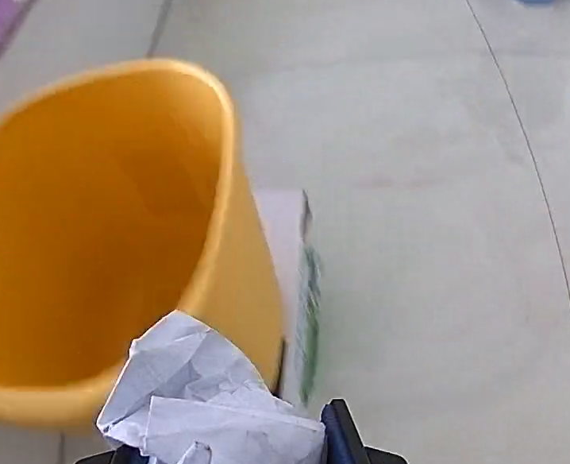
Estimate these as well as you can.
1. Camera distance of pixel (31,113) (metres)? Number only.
0.308
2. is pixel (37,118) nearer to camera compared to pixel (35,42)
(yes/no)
yes
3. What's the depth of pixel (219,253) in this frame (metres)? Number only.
0.214
